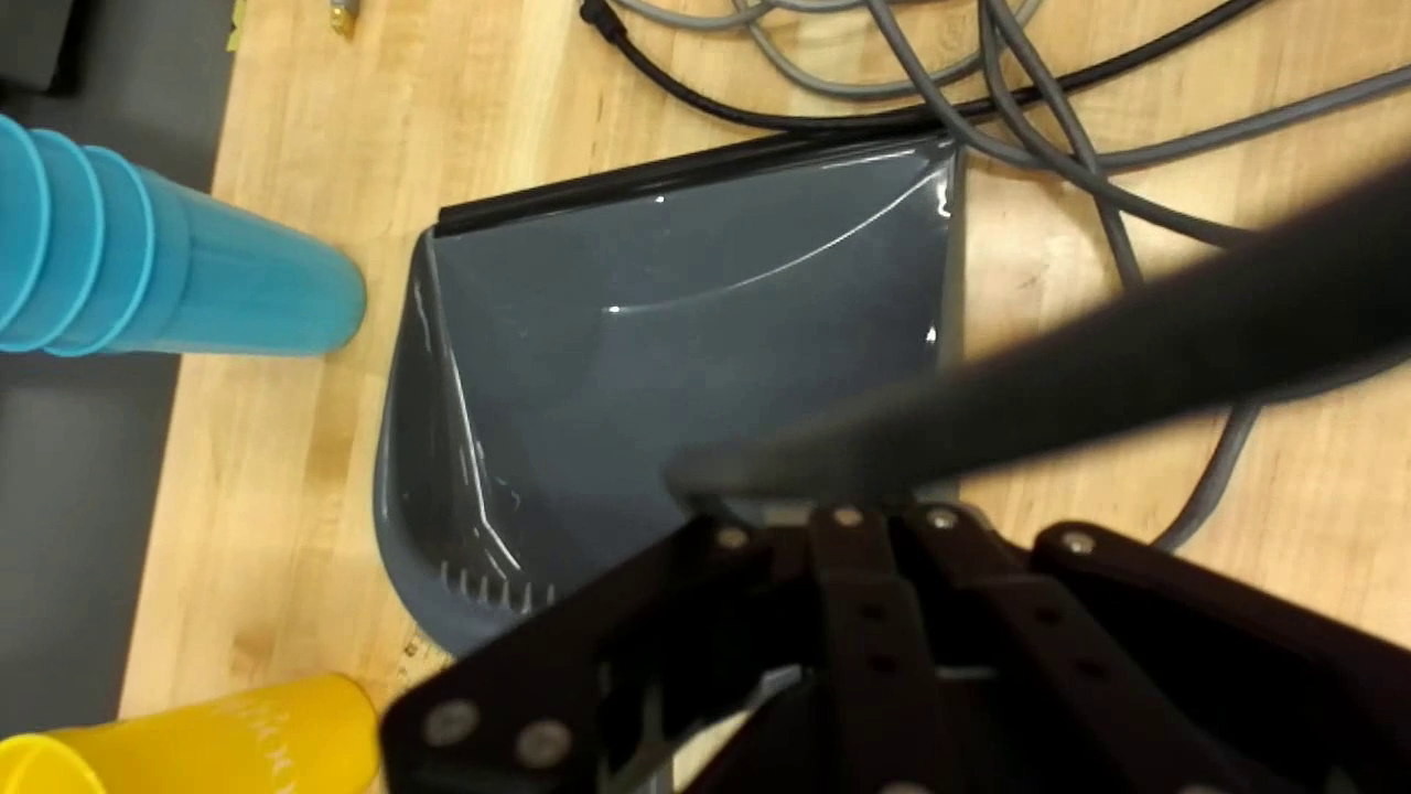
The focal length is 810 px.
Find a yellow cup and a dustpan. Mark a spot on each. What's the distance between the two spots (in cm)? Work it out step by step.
Yellow cup: at (233, 739), depth ≈ 30.9 cm
Dustpan: at (661, 321), depth ≈ 33.1 cm
Gap across the image ≈ 22.9 cm
Depth gap = 33.1 - 30.9 = 2.2 cm
Distance = sqrt(gap across the image^2 + depth gap^2) = sqrt(22.9^2 + 2.2^2) = 23.0 cm
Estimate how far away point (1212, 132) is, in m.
0.268
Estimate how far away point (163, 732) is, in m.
0.294
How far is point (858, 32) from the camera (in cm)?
31.5
